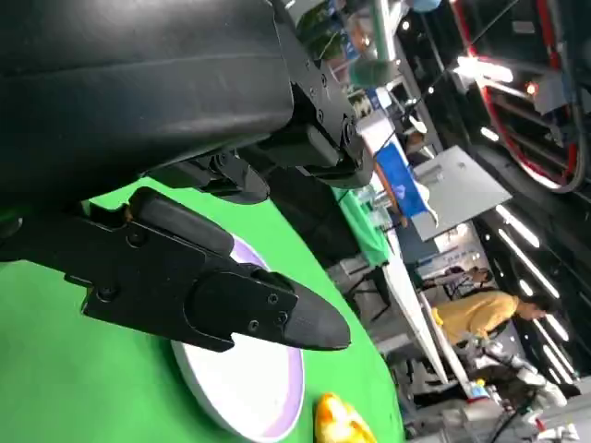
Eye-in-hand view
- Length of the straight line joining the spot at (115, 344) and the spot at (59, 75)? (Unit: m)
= 0.23
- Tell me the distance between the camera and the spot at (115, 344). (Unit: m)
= 0.23
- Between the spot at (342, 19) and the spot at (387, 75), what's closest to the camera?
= spot at (342, 19)
